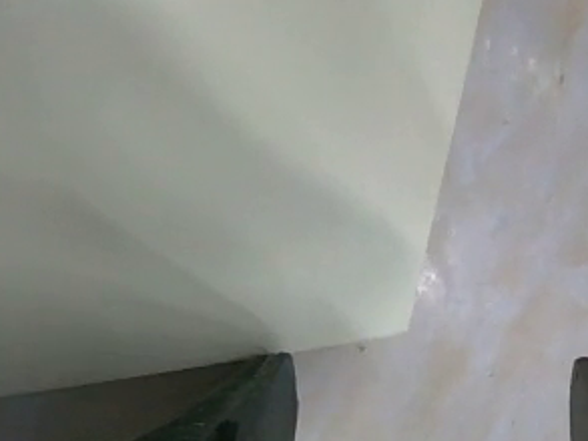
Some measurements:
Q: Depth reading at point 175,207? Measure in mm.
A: 130mm.
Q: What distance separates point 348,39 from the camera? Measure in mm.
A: 143mm.
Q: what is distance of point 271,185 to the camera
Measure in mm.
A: 141mm.
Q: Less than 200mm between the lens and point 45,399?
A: Yes.
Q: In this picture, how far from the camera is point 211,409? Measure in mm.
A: 116mm.
